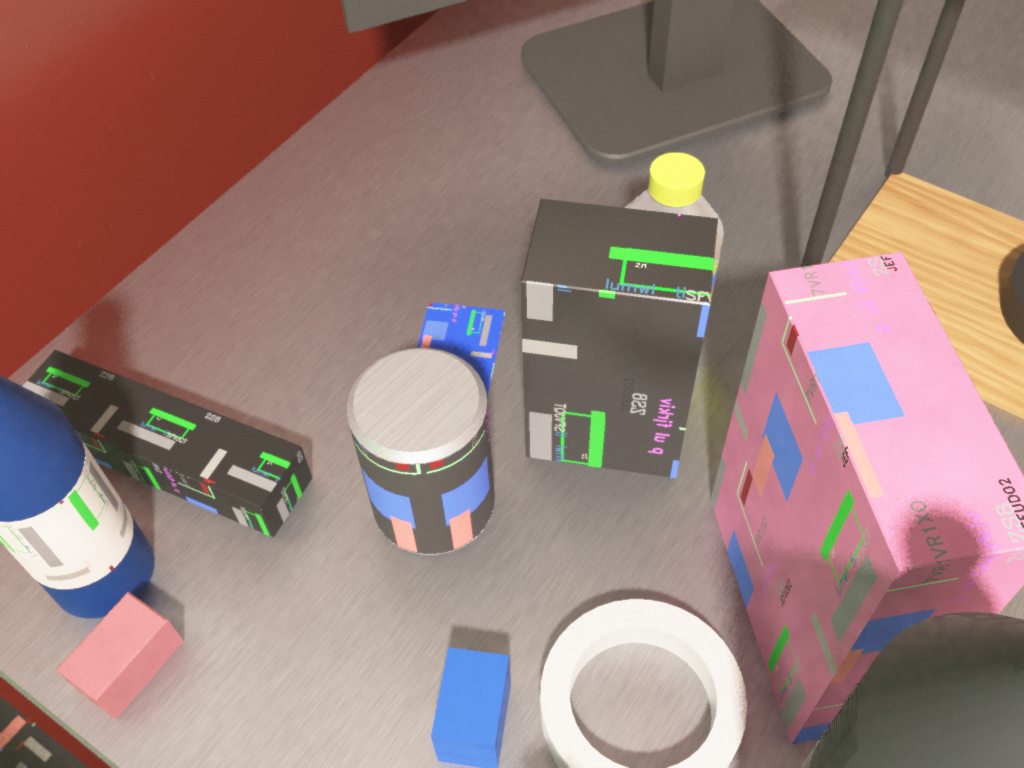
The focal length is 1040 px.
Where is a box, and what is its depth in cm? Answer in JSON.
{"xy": [177, 443], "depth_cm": 61.9}
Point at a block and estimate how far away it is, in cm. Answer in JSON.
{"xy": [121, 655], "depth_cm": 54.8}
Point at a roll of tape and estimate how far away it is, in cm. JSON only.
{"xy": [654, 631], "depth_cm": 56.3}
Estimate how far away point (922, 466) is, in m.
0.402
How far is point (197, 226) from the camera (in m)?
0.778
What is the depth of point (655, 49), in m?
0.825
